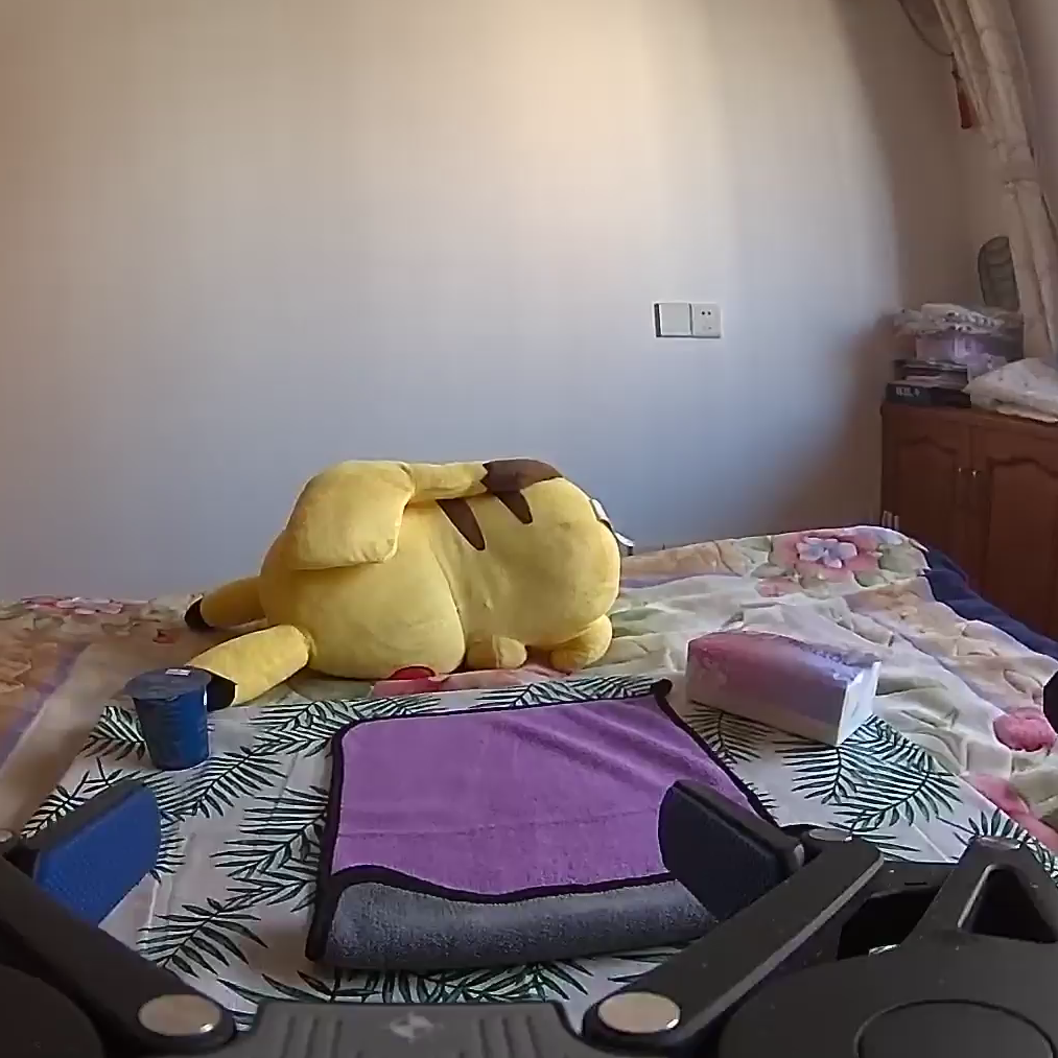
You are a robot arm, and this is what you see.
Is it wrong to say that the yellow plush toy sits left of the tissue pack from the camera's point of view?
no
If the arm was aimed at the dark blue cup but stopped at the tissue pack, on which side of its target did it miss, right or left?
right
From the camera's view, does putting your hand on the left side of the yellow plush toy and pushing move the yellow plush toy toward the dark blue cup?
no
